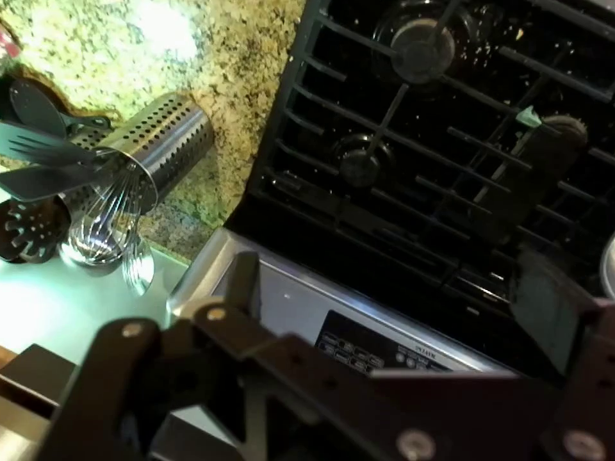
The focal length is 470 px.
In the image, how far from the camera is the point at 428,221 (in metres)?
0.738

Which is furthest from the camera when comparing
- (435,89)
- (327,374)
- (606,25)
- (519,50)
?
(435,89)

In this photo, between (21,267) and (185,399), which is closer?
(185,399)

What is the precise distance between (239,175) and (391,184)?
10.48 inches

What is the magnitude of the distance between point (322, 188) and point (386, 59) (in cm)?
24.1

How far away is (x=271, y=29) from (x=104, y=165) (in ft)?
0.974

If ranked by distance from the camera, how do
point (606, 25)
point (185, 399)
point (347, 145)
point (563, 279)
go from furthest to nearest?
1. point (347, 145)
2. point (606, 25)
3. point (563, 279)
4. point (185, 399)

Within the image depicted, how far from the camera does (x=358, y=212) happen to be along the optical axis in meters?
0.777

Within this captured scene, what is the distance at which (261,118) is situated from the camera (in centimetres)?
73.3

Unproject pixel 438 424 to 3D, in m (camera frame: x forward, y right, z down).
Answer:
(0.083, 0.023, 0.034)

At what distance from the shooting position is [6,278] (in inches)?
29.50

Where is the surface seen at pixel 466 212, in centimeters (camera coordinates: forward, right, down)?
(71.3, 23.9, -2.7)

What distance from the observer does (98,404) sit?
0.277 ft

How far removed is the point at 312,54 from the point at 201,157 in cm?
26.0

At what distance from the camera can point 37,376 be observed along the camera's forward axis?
303 millimetres

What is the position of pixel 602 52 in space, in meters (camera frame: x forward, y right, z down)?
(0.525, 0.326, -0.197)

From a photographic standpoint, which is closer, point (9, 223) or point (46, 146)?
point (46, 146)

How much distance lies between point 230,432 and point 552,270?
104mm

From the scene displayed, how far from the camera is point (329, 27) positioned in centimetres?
59.7

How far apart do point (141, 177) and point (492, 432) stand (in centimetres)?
65.0

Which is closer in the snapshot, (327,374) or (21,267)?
(327,374)

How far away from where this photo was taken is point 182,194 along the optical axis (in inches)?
35.19

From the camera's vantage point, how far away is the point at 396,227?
77.2 centimetres
